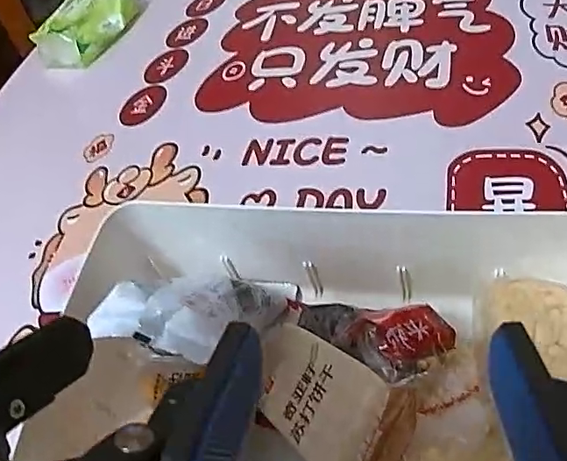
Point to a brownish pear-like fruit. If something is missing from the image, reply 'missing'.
missing
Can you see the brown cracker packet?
Yes.
